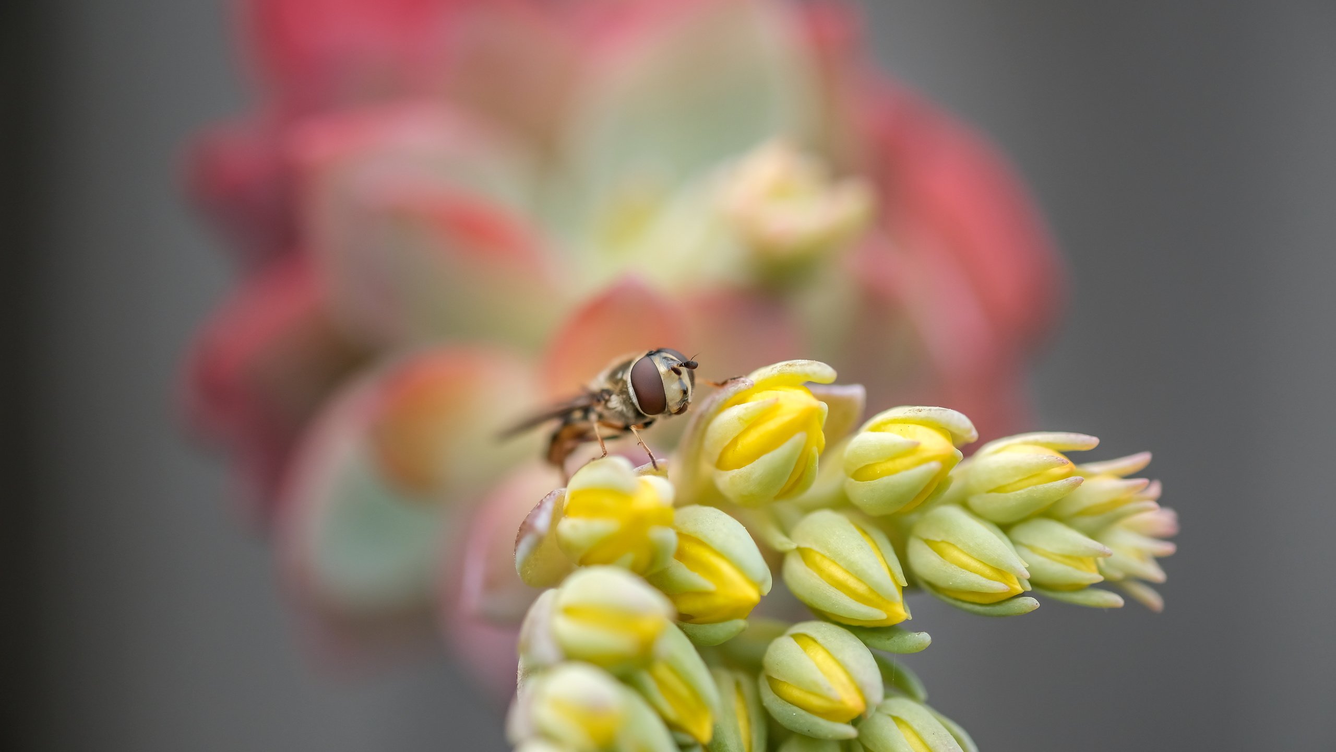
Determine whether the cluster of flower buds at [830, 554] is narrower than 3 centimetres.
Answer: Yes.
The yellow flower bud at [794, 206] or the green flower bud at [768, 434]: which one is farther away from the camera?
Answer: The yellow flower bud is the farther one.
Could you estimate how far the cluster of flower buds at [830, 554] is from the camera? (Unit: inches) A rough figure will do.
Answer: Estimated at 2 inches.
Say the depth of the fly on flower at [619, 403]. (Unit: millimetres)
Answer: That's 59 millimetres.
